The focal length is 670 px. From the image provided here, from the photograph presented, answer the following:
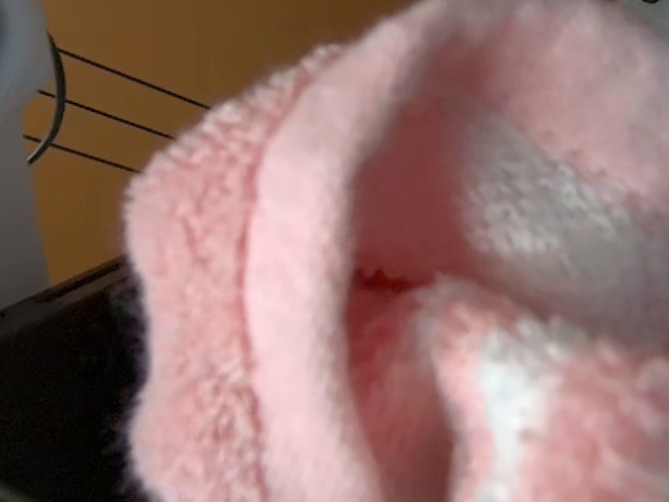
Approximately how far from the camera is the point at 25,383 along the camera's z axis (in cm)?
15.1

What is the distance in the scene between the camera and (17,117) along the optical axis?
0.16 m

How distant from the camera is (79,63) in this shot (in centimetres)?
61.0

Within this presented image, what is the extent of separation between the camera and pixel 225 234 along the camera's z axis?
0.08 meters

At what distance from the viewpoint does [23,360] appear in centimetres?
15.1
